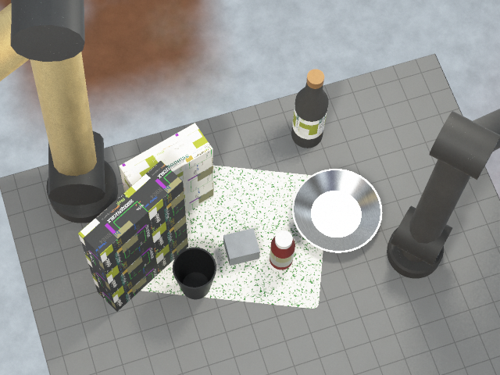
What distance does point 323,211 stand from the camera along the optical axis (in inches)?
84.40

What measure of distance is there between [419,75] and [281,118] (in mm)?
289

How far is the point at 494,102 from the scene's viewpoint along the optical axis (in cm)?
314.0

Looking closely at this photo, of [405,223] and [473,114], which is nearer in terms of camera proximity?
[405,223]

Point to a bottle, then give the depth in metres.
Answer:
[310,112], 2.064 metres

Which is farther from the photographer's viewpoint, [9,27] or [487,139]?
[487,139]

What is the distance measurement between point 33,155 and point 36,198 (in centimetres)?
92.7

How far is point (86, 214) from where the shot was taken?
2099 mm

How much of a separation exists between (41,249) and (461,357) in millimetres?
780

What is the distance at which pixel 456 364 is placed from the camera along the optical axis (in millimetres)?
2041

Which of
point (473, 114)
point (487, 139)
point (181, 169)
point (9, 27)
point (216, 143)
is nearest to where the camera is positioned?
point (9, 27)

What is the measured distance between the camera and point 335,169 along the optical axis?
7.073 feet

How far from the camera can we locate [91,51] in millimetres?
3176

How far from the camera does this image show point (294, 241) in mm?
2044

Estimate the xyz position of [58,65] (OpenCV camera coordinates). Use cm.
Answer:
(-27.1, -17.3, 163.3)

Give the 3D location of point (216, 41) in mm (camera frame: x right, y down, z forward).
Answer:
(-94, -403, 3195)

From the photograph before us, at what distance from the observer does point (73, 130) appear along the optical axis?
6.014 ft

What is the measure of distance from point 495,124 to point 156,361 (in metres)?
0.715
